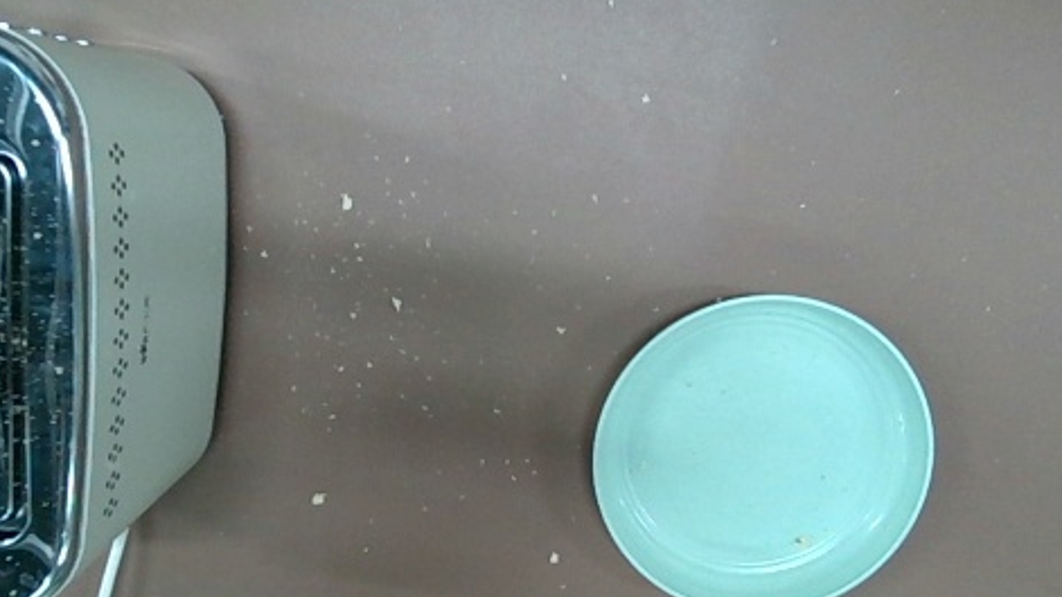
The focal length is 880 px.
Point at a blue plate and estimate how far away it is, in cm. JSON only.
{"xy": [765, 433], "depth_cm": 52.6}
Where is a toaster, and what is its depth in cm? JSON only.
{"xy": [32, 172], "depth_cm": 32.4}
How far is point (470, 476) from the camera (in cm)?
54.0
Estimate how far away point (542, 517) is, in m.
0.545
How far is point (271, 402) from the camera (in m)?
0.532
